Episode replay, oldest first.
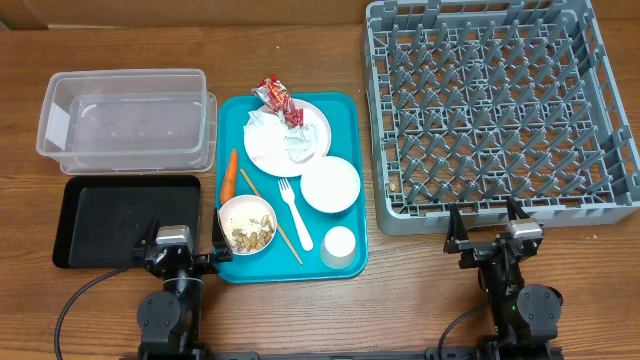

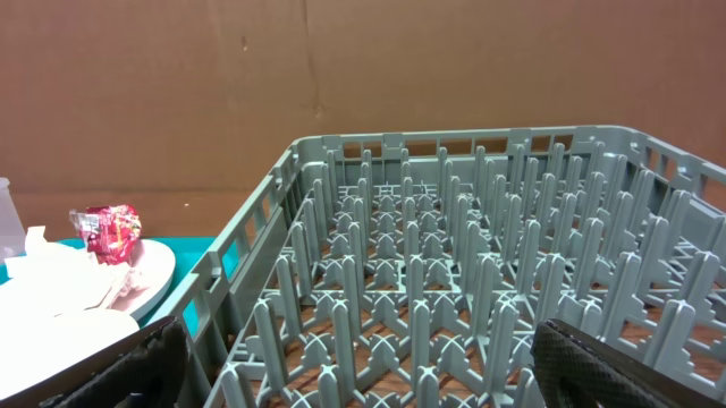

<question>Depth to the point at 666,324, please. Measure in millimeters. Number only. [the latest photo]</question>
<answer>246</answer>
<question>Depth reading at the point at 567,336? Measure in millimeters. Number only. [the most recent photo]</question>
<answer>81</answer>
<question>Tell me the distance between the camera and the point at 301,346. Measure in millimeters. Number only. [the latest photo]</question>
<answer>319</answer>
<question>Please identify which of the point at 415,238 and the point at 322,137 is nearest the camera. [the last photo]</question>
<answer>point at 415,238</answer>
